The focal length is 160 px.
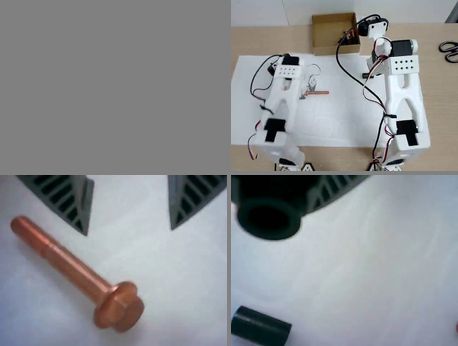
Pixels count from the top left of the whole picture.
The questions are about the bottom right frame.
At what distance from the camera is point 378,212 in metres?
0.254

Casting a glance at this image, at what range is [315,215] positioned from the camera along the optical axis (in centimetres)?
25.2

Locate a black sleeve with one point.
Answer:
[268, 219]

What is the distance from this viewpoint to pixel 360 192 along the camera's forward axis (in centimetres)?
25.0

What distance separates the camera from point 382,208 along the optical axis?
0.830 feet

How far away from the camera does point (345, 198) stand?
0.251 metres

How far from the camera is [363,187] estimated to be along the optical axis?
248 millimetres

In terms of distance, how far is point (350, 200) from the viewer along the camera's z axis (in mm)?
251
